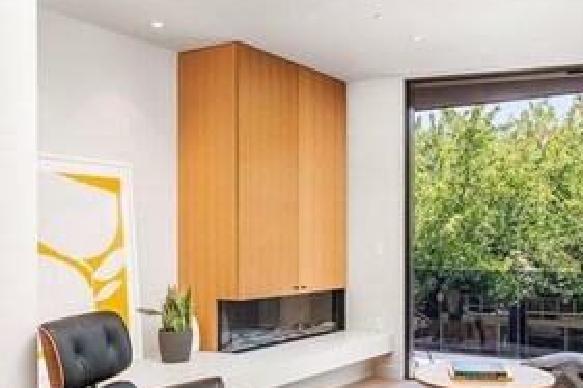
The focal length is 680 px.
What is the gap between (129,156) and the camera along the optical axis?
498 centimetres

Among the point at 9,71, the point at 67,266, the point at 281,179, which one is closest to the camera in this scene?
the point at 9,71

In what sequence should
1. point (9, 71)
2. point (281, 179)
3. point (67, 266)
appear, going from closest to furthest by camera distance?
point (9, 71), point (67, 266), point (281, 179)

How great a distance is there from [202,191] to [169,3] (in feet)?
4.70

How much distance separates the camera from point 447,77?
19.0 feet

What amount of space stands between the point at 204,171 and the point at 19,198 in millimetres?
2202

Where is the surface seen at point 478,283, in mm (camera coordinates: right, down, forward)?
(1612, 768, 5684)

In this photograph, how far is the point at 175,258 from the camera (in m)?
5.24

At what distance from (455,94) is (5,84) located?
3.80 m

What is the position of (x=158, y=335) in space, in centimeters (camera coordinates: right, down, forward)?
(-84, 92, 458)

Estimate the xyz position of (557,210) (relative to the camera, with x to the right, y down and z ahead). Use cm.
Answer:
(217, 13, 533)

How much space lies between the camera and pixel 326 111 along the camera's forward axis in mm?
5965

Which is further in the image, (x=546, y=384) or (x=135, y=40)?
(x=135, y=40)

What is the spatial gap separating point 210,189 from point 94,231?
87cm

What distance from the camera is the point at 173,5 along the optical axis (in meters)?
4.28

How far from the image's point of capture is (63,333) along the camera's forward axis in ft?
9.96

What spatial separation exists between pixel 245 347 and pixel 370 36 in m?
2.42

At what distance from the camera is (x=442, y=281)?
5854mm

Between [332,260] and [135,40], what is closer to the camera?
[135,40]

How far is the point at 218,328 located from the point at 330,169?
70.4 inches

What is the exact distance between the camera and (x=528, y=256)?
543 cm

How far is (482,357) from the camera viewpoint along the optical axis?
5.59m

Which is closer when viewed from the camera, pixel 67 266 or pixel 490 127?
pixel 67 266
